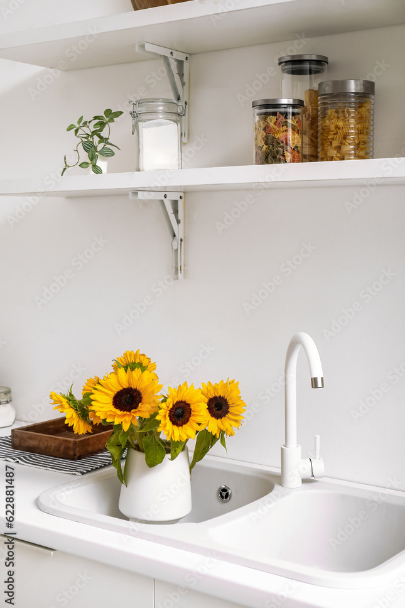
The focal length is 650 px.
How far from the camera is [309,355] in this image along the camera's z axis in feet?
4.17

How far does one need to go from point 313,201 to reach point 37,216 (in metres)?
0.88

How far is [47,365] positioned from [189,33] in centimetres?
103

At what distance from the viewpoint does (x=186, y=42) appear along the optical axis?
58.3 inches

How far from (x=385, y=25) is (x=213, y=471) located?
1.04m

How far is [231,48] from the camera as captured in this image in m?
1.54

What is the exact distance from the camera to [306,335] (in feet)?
4.31

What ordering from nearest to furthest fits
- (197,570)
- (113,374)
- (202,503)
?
(197,570), (113,374), (202,503)

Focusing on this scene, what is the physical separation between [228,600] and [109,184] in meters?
0.85

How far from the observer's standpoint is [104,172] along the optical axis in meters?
1.65

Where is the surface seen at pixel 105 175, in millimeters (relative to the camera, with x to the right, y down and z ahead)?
(-210, -279, 1416)

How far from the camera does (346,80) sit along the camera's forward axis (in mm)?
1207

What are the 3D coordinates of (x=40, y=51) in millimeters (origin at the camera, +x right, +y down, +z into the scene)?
(-406, -633, 1631)

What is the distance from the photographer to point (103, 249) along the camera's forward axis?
1.81 m

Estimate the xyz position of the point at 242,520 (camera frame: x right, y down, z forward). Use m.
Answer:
(0.08, 0.41, 1.23)

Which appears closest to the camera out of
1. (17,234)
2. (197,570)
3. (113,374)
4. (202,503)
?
(197,570)

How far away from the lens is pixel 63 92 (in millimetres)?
1840

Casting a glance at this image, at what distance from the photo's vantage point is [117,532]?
1.19 m

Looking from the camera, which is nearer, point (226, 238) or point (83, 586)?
point (83, 586)

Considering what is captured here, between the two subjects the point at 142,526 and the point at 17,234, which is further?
the point at 17,234

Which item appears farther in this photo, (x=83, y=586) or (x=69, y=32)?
(x=69, y=32)

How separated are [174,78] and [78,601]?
116 centimetres

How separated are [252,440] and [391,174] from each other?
76 cm
